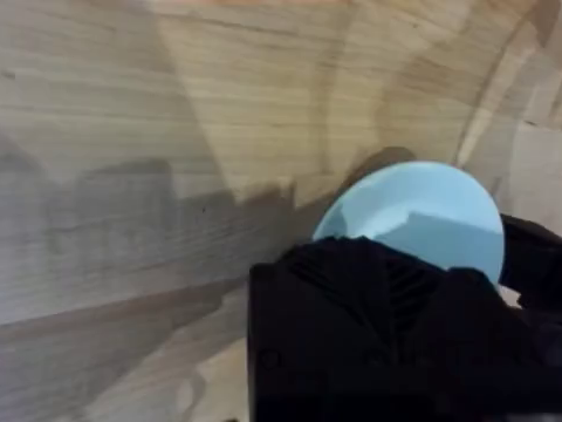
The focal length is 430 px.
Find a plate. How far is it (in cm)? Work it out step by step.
Position in the image: (416, 212)
Endpoints: (344, 193), (503, 232)
Size in pixels = sqrt((503 - 344)^2 + (232 - 193)^2) = 164 px
Real size ≈ 7.4 cm
Distance = focal length * real size / size in pixels = 430 * 7.4 / 164 = 19.4 cm
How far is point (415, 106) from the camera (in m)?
0.219
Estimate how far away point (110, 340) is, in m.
0.149
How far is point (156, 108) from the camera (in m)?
0.127
